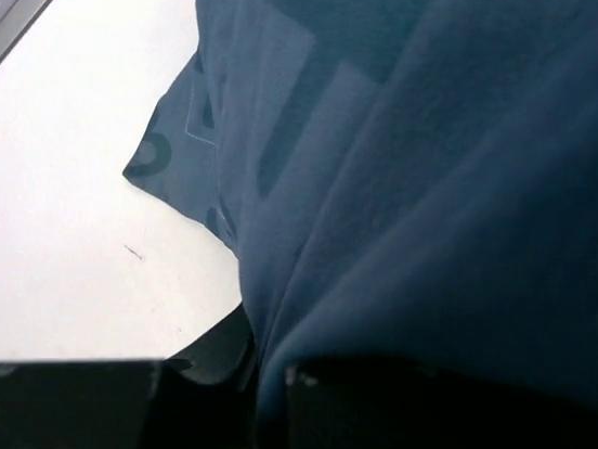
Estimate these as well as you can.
Prompt: Quick one: point 92,61 nearer the lens than point 244,375?
Response: no

Prompt: What is the depth value of point 169,153 in inches? Just the number.
Response: 10.4

Prompt: How far is point 48,305 away from point 147,214 in inches? Just the number.
Response: 4.6

Prompt: Point 92,61 and point 51,152: distance in inches? Just the number.
Response: 2.9

Prompt: Checking: how far is point 51,152 from my camera right now in inches? Just the number.
Response: 12.1

